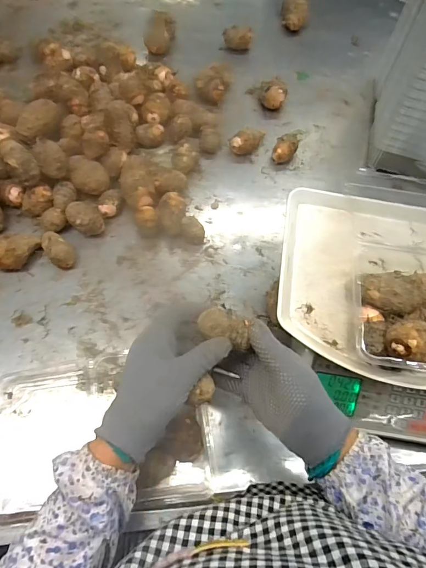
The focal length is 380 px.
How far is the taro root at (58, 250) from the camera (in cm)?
57.0
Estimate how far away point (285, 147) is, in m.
0.65
